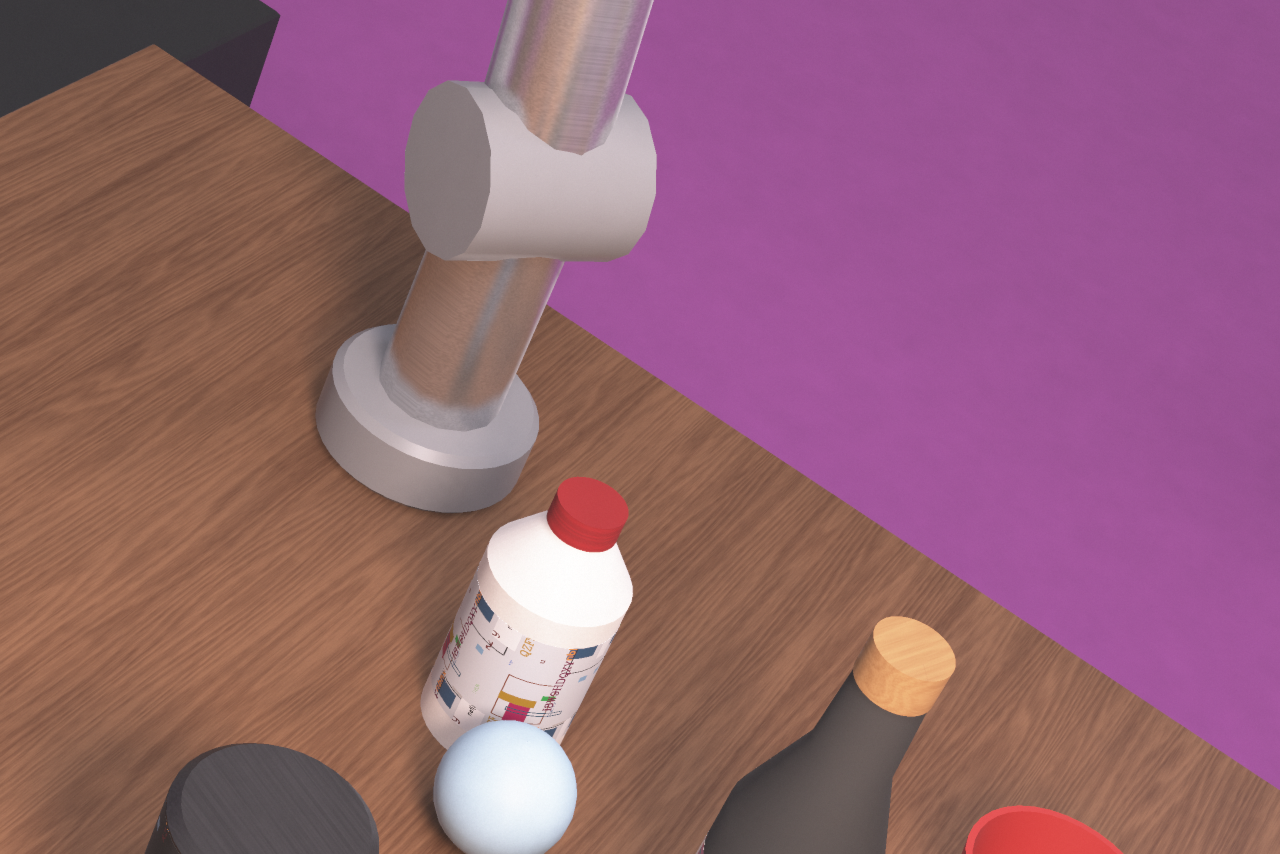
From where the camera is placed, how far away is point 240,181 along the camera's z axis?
1400 millimetres

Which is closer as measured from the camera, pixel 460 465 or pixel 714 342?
pixel 460 465

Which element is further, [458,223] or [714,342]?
[714,342]

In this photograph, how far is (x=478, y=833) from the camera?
1073 millimetres

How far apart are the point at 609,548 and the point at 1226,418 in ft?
7.978

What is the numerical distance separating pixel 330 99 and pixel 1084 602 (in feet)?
3.417

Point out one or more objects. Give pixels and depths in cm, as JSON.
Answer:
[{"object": "bottle", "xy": [534, 618], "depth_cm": 109.4}]

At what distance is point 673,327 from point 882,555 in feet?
5.837

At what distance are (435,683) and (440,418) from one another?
0.486ft

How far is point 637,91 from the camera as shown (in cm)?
350.1

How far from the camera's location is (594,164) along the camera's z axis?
1.172m

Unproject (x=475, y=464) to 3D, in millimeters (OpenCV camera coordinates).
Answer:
(-74, 17, 1241)

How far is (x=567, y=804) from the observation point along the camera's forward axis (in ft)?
3.555

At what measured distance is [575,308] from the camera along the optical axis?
3.083 metres

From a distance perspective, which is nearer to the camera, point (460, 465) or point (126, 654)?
point (126, 654)

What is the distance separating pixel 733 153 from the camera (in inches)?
136.62

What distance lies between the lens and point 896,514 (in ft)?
9.864

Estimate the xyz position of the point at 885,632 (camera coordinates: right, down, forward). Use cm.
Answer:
(8.2, 6.9, 92.5)
